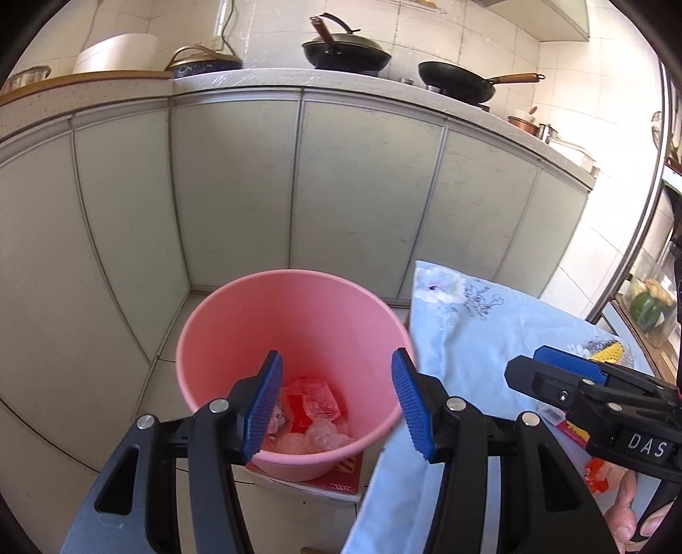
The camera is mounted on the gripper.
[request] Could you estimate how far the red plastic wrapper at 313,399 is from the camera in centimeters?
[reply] 38.4
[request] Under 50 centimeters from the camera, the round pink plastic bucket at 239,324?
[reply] Yes
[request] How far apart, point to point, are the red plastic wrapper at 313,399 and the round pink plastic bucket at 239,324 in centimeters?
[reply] 17.4
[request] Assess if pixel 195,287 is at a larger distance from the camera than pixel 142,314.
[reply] Yes
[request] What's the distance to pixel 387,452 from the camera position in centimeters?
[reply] 16.9
